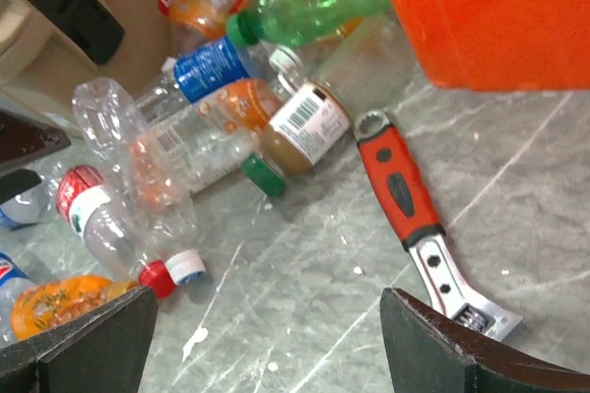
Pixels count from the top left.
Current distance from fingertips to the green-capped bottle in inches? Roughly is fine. 12 in
